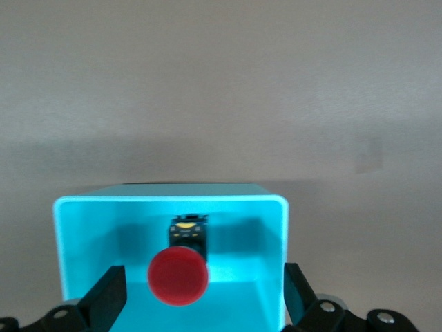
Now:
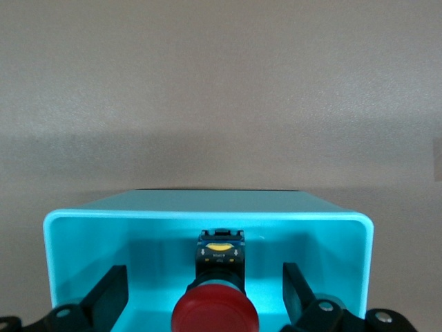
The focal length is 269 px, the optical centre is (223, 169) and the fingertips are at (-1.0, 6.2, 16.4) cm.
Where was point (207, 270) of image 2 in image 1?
[175, 242]
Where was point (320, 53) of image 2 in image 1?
[264, 76]
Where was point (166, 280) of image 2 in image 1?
[147, 257]
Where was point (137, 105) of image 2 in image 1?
[122, 117]
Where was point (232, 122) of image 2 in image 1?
[197, 129]
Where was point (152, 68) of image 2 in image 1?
[134, 88]
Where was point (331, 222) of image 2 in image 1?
[259, 202]
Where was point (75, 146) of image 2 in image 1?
[72, 150]
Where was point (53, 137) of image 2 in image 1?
[54, 143]
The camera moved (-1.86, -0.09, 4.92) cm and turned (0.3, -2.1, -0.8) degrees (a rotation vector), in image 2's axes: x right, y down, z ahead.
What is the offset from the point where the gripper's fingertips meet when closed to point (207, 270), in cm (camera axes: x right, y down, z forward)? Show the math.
In image 1: (175, 242)
Lens distortion: small
With the camera's turn undone = (175, 242) rotated by (-0.3, 2.1, 0.8) degrees = (184, 242)
Disparity in y = 242 - 270 = -28 px
Pixels from centre = 242 - 169 = 73 px
Depth = (focal length × move down - pixels from centre × move ahead) / disparity = (269 × (-0.09) - 73 × 4.92) / (-28) = (-24.21 - 359.16) / (-28) = -383.37 / (-28) = 13.7 cm
Right of the camera = (x - centre x) × depth / focal length = (207 - 223) × 13.7 / 269 = -0.8 cm
Down from the camera = (y - centre y) × depth / focal length = (270 - 169) × 13.7 / 269 = 5.1 cm
From the fingertips = (right, down, depth) - fingertips = (-0.8, 5.1, 13.7) - (-1.0, 6.2, 16.4) = (0.2, -1.1, -2.7) cm
Between the fingers? maybe
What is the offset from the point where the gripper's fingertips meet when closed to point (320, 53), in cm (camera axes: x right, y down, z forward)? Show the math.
In image 1: (264, 76)
Lens distortion: small
With the camera's turn undone = (264, 76) rotated by (-0.3, 2.1, 0.8) degrees = (275, 78)
Disparity in x = 275 - 320 = -45 px
Pixels from centre = 275 - 223 = 52 px
Depth = (focal length × move right - pixels from centre × move ahead) / disparity = (269 × (-1.86) - 52 × 4.92) / (-45) = (-500.34 - 255.84) / (-45) = -756.18 / (-45) = 16.8 cm
Right of the camera = (x - centre x) × depth / focal length = (320 - 223) × 16.8 / 269 = 6.1 cm
Down from the camera = (y - centre y) × depth / focal length = (53 - 169) × 16.8 / 269 = -7.2 cm
From the fingertips = (right, down, depth) - fingertips = (6.1, -7.2, 16.8) - (-1.0, 6.2, 16.4) = (7.1, -13.4, 0.4) cm
Between the fingers? no
